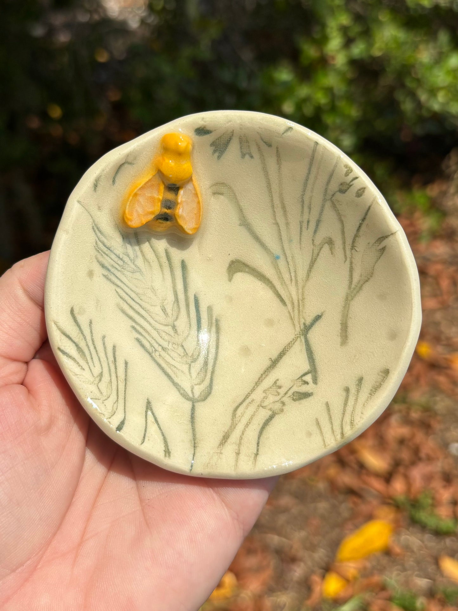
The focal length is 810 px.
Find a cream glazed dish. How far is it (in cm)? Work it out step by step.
Position in the image: (231, 297)
Endpoints: (63, 214), (399, 382)
Size in the image = √((399 - 63)² + (382 - 214)²) = 376 px
Physical size ≈ 10.9 cm
Distance = focal length · physical size / size in the image = 810 · 10.9 / 376 = 23.5 cm
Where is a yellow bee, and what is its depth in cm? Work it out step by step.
Position in the image: (166, 191)
Endpoints: (154, 230), (183, 134)
Size in the image = √((183 - 154)² + (230 - 134)²) = 100 px
Physical size ≈ 2.8 cm
Distance = focal length · physical size / size in the image = 810 · 2.8 / 100 = 22.7 cm
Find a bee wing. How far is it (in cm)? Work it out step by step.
Position in the image: (189, 208)
Endpoints: (189, 181), (189, 233)
Size in the image = 233 - 181 = 52 px
Physical size ≈ 1.5 cm
Distance = focal length · physical size / size in the image = 810 · 1.5 / 52 = 23.4 cm
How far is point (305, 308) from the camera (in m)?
0.242
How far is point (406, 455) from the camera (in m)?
0.311
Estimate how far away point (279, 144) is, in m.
0.225
